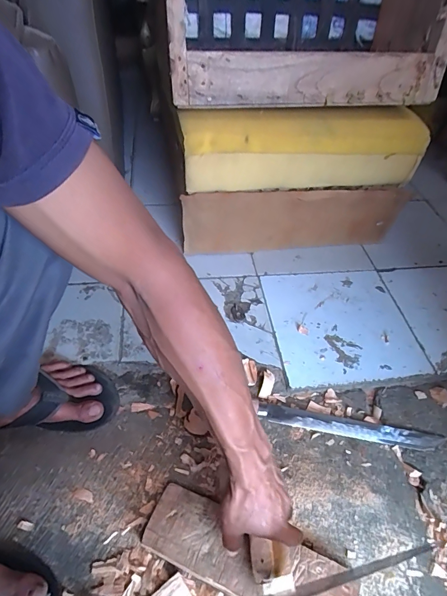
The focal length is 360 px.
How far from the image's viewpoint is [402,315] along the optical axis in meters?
0.764

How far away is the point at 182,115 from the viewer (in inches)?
25.24

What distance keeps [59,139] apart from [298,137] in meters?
0.560

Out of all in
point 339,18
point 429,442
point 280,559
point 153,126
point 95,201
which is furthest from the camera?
point 153,126

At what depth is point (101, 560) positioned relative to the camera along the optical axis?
1.499 ft

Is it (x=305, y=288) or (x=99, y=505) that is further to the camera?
(x=305, y=288)

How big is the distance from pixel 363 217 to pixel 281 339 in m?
0.365

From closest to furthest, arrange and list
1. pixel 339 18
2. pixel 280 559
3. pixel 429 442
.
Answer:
pixel 280 559, pixel 429 442, pixel 339 18

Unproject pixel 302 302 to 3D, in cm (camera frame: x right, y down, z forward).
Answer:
(17.1, 1.0, 76.9)

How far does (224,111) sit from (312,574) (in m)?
0.709

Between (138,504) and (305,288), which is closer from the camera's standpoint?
(138,504)

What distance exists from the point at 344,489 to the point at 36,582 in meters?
0.418

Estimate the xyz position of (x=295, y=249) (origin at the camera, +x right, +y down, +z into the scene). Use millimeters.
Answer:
(177, -116, 868)

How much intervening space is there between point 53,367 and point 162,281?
406mm

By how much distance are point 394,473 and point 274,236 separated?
533mm

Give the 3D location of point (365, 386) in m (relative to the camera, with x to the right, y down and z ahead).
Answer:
(0.265, 0.165, 0.653)

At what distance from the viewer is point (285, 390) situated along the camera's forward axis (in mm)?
640

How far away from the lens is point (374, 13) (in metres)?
0.756

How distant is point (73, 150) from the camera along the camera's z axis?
0.240 meters

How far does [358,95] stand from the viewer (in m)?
0.646

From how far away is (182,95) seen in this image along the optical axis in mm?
613

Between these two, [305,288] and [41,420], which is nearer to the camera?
[41,420]

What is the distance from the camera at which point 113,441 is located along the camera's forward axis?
0.564 meters
